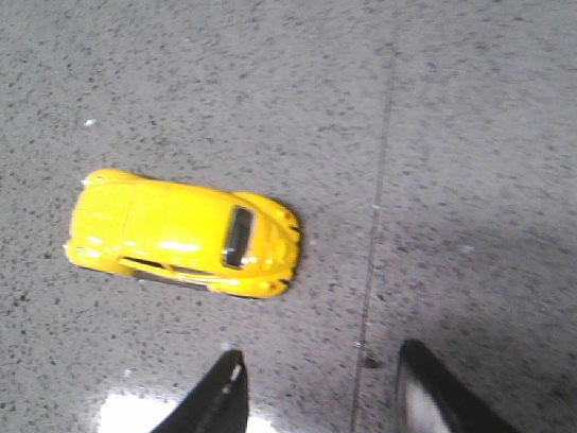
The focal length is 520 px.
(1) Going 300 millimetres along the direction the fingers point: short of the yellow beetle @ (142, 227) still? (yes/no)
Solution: No.
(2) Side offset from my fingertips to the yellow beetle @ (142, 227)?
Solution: Left 78 millimetres.
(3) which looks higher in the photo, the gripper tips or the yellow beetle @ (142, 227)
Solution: The yellow beetle @ (142, 227).
